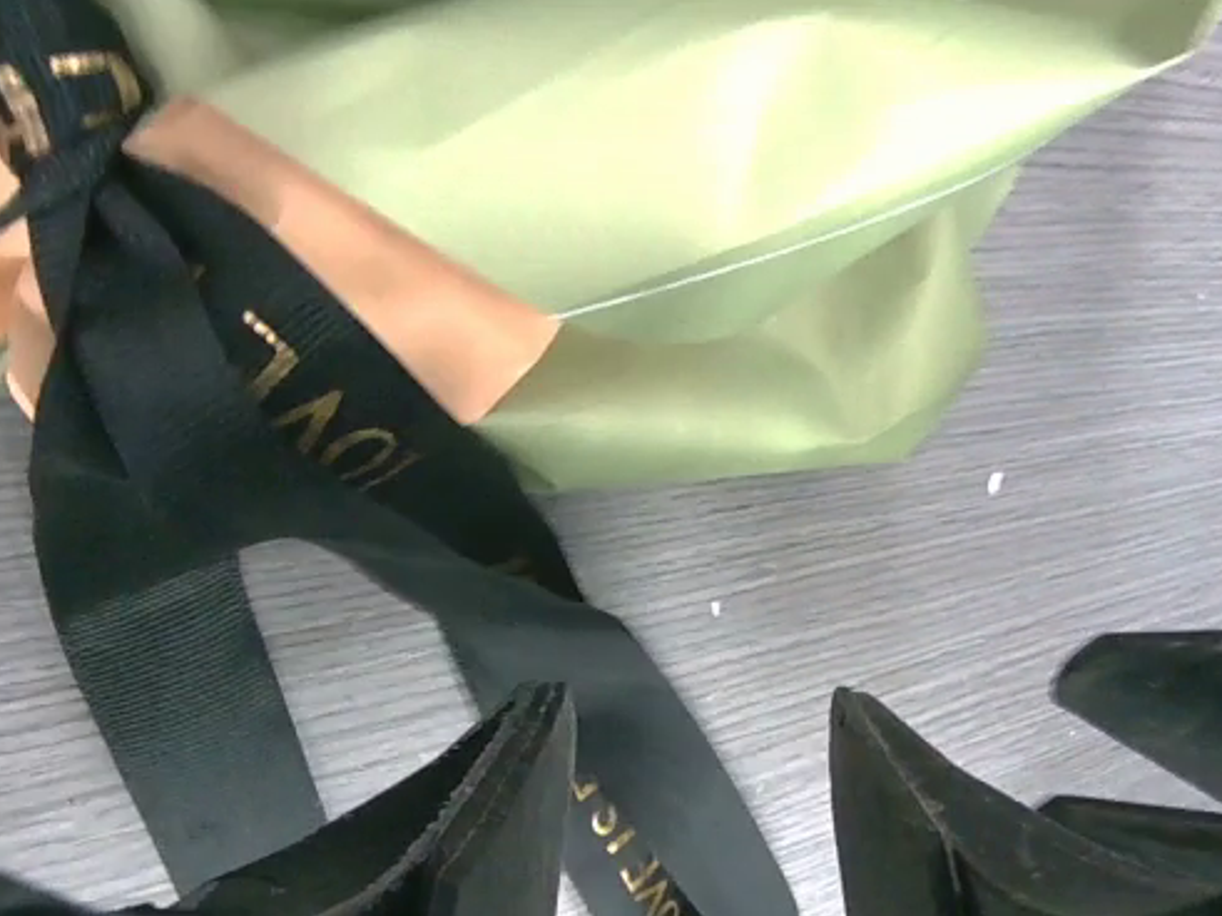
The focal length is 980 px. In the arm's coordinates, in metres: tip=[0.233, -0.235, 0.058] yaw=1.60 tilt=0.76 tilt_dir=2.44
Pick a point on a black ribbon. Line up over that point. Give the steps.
Black ribbon: at (222, 414)
Spot straight below the gripper: (595, 635)
Gap right in the picture: about -0.061 m
Gap up in the picture: about 0.052 m
Picture right, in the arm's axes = (cos(yaw), sin(yaw)) = (cos(1.60), sin(1.60)) = (-0.029, 1.000)
Picture up, in the arm's axes = (-sin(yaw), cos(yaw)) = (-1.000, -0.029)
Move = gap right * picture right + gap up * picture up = -0.061 * (-0.029, 1.000) + 0.052 * (-1.000, -0.029) = (-0.050, -0.063) m
New position = tip + move = (0.233, -0.235) + (-0.050, -0.063) = (0.183, -0.298) m
Length of the move = sqrt((-0.050)^2 + (-0.063)^2) = 0.080 m
Lined up to begin with (within 0.02 m)? 0.080 >= 0.02, so no
